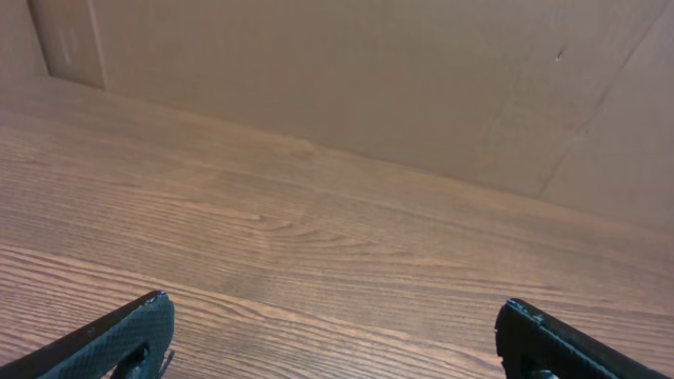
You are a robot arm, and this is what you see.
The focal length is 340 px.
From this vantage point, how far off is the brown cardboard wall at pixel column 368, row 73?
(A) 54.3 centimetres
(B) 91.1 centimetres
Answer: (A) 54.3 centimetres
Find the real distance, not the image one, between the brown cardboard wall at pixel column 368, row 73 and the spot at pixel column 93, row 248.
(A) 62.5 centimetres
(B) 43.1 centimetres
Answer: (B) 43.1 centimetres
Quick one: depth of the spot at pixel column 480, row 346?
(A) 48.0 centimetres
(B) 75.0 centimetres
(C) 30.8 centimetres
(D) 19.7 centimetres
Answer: (C) 30.8 centimetres
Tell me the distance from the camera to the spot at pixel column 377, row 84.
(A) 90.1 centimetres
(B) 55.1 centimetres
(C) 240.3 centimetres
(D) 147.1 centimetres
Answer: (B) 55.1 centimetres
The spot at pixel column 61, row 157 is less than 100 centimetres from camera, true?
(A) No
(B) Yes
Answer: (B) Yes
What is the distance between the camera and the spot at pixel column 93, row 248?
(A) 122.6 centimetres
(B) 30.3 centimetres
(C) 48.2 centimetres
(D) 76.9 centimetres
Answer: (B) 30.3 centimetres
